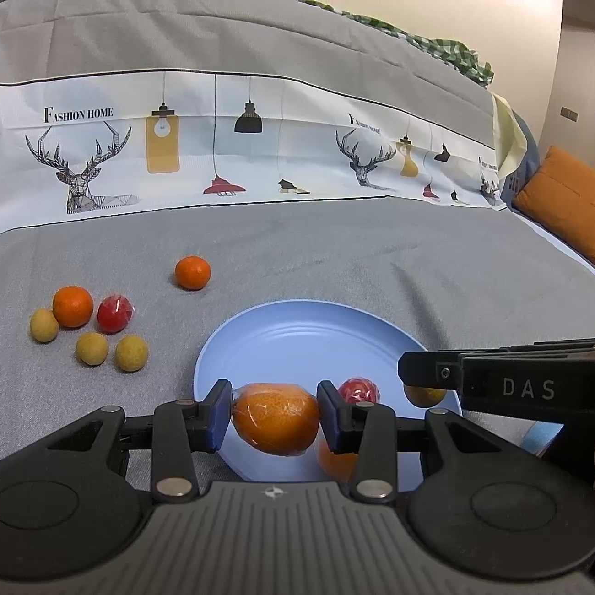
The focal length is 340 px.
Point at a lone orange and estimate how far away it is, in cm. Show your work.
Position in the image: (192, 272)
Endpoints: (174, 273), (211, 273)
Apparent size = 211 - 174 = 37 px
Physical size: about 3.9 cm
Distance from the camera = focal length * physical size / apparent size = 340 * 3.9 / 37 = 35.8 cm
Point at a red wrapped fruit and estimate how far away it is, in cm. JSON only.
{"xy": [358, 391], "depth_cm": 22.4}
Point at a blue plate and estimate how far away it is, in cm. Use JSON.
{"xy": [309, 333], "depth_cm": 30.2}
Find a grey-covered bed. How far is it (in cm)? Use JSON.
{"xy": [377, 256], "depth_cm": 47.4}
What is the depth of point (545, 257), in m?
0.70
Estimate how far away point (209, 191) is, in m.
0.57
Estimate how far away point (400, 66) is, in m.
0.69
